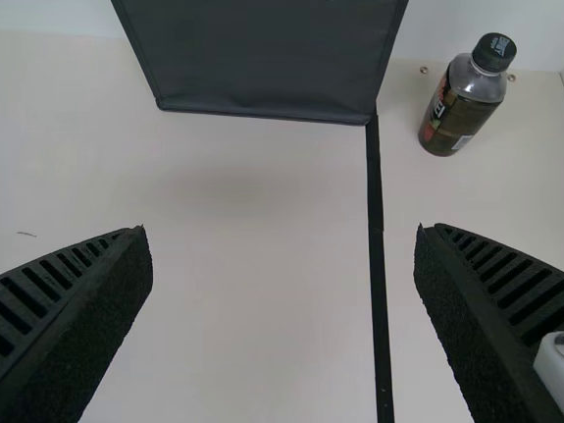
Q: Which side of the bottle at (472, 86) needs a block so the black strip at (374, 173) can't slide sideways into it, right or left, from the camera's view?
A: left
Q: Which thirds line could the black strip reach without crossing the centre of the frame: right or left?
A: right
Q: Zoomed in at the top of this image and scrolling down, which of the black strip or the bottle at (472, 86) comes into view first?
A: the bottle
